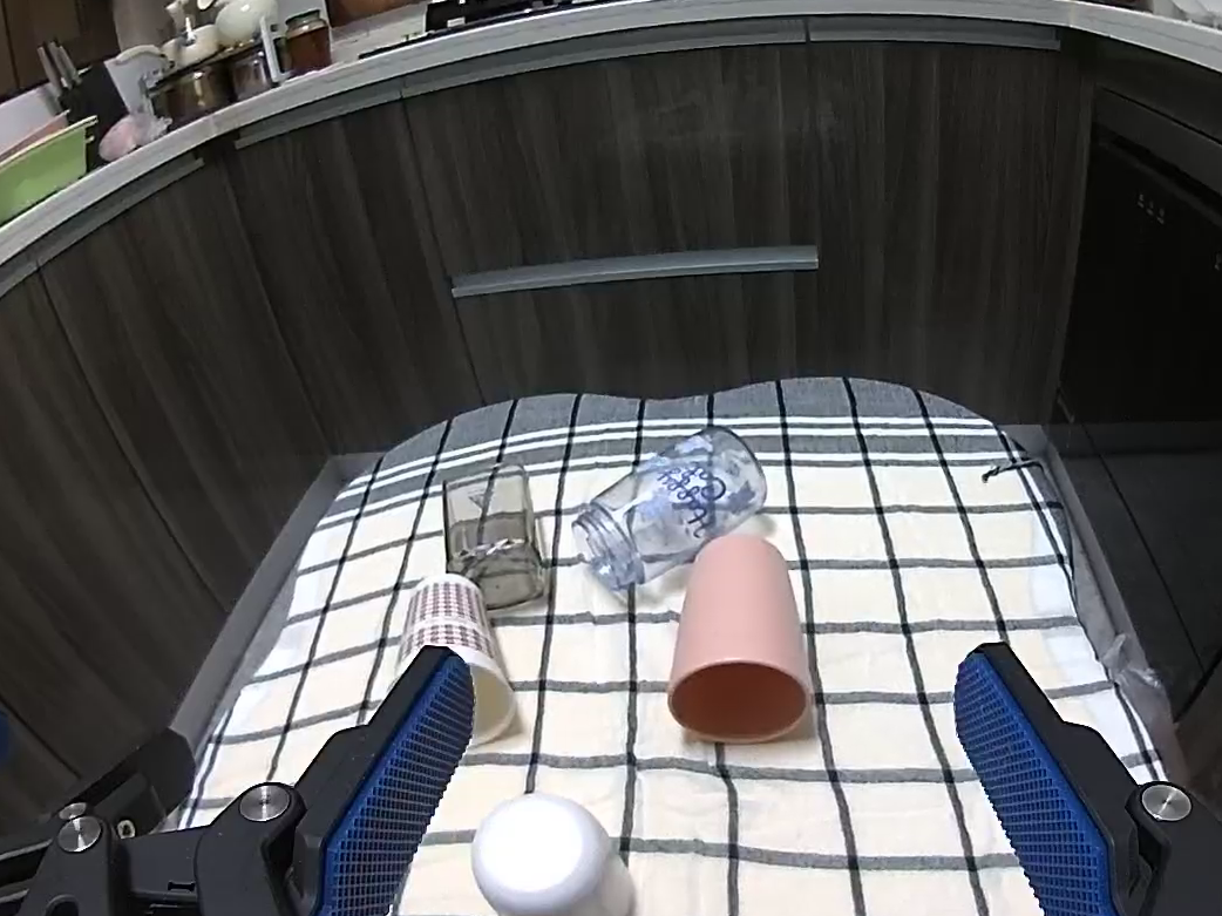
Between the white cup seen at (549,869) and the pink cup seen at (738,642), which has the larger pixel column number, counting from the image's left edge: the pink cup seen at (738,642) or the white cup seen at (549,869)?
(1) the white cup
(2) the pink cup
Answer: 2
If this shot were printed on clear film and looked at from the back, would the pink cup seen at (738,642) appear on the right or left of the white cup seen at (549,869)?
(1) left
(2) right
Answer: 1
